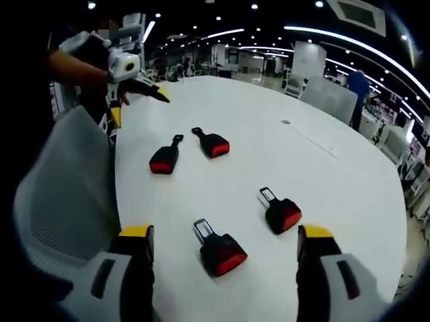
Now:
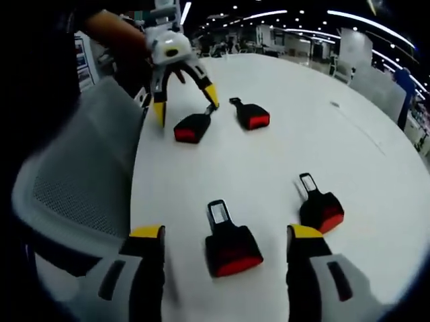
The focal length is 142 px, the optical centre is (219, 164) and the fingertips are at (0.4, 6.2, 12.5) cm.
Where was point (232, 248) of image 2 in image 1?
[223, 251]
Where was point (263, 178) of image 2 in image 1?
[231, 196]
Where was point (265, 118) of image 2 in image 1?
[226, 146]
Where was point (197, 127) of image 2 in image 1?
[170, 160]
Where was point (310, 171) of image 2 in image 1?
[267, 185]
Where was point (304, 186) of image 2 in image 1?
[265, 198]
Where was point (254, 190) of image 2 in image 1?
[226, 206]
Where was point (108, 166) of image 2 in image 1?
[87, 202]
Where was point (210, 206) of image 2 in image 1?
[196, 225]
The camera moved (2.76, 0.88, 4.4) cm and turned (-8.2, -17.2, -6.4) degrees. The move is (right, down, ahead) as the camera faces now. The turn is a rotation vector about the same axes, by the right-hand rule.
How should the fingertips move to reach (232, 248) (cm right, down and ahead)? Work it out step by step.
Match in image 1: (223, 251)
Lens distortion: too large to triangulate
Depth by eye ≈ 11.0 cm
Right of the camera ≈ 1.1 cm
Down from the camera ≈ 7.5 cm
From the fingertips = (right, down, depth) - fingertips = (1.1, 7.5, 11.0) - (0.4, 6.2, 12.5) = (0.7, 1.3, -1.5) cm
Would the fingertips close on that exact spot? maybe
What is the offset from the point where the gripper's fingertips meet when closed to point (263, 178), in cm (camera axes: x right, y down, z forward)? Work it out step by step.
Match in image 1: (231, 196)
Lens distortion: too large to triangulate
Depth by eye ≈ 19.1 cm
Right of the camera ≈ 6.1 cm
Down from the camera ≈ 1.9 cm
From the fingertips = (right, down, depth) - fingertips = (6.1, 1.9, 19.1) - (0.4, 6.2, 12.5) = (5.7, -4.3, 6.6) cm
Would the fingertips close on that exact spot? no
